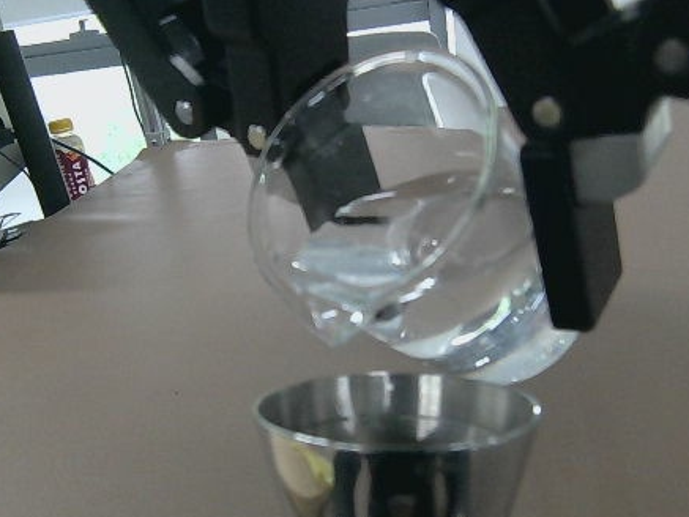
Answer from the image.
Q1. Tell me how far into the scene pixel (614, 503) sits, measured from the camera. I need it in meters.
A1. 0.351 meters.

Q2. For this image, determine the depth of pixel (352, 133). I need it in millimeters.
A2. Somewhere near 142 millimeters.

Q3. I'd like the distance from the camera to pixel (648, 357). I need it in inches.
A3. Its depth is about 18.2 inches.

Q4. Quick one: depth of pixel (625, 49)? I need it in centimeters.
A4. Depth: 10.4 centimeters.

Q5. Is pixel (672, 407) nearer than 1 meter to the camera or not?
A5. yep

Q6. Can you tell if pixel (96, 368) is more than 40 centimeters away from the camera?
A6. yep

